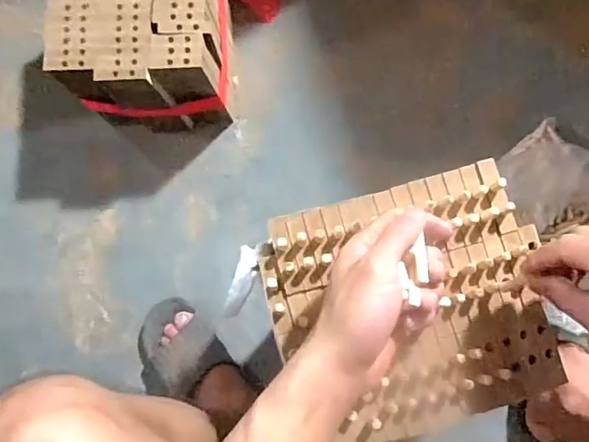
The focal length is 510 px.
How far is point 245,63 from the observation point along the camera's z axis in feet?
2.861

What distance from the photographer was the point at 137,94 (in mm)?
792

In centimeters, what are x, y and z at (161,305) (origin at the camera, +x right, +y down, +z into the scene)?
(-19.4, 12.9, 80.8)

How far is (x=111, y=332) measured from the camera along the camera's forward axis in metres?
0.827

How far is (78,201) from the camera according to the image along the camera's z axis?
34.13 inches

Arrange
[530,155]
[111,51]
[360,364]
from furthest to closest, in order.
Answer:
[530,155]
[111,51]
[360,364]

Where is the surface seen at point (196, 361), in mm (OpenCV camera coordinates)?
(-134, 202, 753)

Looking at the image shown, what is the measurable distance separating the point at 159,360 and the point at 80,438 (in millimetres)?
451

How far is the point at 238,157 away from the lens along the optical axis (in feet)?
2.874

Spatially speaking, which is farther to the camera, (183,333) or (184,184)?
(184,184)

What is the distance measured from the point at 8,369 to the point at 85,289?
0.196 metres

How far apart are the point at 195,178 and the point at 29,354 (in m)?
0.392

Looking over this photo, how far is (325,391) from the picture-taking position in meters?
0.313

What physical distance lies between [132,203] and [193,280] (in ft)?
0.530

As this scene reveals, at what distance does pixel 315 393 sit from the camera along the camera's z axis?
0.311m

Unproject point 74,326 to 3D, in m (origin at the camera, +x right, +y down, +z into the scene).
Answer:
(-0.322, 0.161, 0.821)

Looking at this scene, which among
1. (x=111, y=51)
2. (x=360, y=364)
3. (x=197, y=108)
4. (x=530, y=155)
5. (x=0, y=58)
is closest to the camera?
(x=360, y=364)

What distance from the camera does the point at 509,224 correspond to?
0.415 meters

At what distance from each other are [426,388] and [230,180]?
0.561m

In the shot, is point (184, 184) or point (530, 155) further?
point (184, 184)

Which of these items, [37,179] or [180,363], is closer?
[180,363]

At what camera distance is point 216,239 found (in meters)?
0.849

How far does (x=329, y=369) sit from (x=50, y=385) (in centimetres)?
19.5
